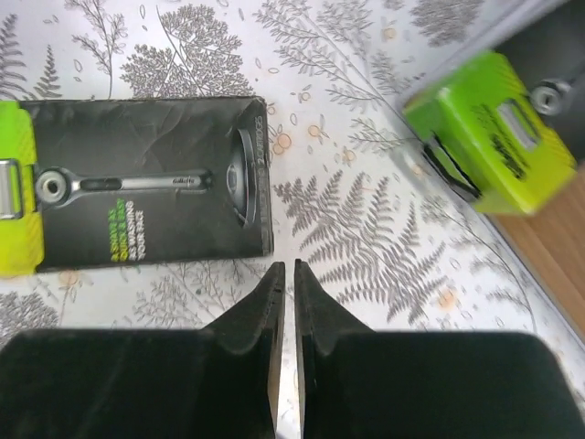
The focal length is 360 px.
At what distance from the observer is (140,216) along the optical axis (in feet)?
0.684

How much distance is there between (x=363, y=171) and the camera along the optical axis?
0.279 meters

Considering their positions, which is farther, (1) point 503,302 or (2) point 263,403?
(1) point 503,302

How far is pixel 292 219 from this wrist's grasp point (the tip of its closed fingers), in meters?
0.127

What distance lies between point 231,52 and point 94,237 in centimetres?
16.0

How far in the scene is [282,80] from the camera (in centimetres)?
26.7

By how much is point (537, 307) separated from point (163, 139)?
324 millimetres

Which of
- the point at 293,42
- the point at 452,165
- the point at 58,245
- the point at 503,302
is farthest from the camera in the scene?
the point at 503,302

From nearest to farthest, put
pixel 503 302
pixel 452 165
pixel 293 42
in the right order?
1. pixel 452 165
2. pixel 293 42
3. pixel 503 302

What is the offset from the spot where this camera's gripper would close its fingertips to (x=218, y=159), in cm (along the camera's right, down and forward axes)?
(-4.2, -5.7, 6.3)

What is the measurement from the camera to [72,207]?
204 millimetres

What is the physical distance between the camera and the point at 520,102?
0.727 ft

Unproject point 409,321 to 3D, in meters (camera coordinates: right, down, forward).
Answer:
(0.094, 0.079, 0.290)

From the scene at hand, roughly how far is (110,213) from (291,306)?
0.474ft

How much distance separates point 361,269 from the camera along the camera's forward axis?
0.928 feet

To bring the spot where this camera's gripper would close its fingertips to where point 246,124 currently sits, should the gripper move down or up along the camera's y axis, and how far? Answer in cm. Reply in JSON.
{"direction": "up", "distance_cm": 7.7}

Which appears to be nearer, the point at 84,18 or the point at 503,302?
the point at 84,18

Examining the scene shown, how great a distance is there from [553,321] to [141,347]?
37.1 centimetres

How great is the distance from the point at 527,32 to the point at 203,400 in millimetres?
275

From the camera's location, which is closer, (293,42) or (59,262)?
(59,262)

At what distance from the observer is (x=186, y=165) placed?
210mm

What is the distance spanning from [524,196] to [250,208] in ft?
0.562

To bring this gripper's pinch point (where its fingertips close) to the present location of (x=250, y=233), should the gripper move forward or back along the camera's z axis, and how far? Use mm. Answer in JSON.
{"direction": "forward", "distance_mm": 68}

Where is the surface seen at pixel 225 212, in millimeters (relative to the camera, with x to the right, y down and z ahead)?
(-40, -6, 214)

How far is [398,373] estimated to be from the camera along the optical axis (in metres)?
0.031

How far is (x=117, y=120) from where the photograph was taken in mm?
204

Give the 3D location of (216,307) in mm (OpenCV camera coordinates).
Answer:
(-58, 63, 270)
